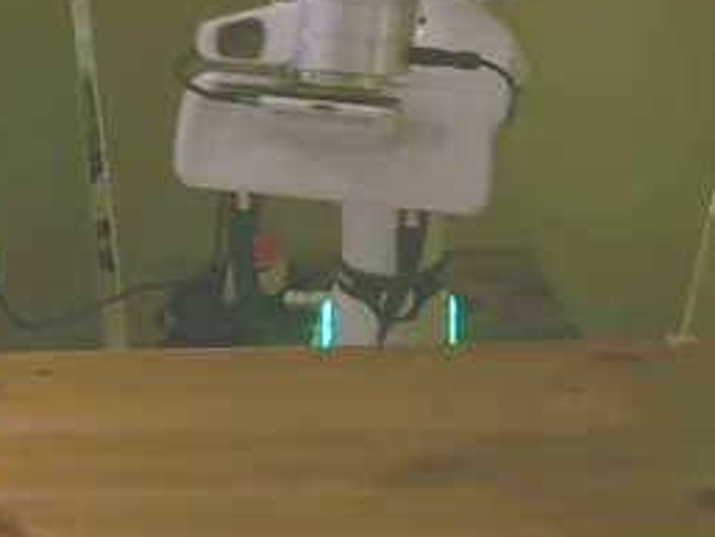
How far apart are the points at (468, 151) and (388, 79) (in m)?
0.065
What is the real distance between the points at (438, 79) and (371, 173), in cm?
6.7
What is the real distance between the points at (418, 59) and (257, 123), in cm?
10.4
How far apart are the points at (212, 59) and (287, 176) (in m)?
0.083
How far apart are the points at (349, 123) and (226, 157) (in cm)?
7.9
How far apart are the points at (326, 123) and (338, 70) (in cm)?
4.4
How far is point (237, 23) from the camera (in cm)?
64.0
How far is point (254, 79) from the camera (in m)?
0.653
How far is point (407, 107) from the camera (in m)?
0.650
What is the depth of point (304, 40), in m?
0.627
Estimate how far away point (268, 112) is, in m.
0.671
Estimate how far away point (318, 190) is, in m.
0.680
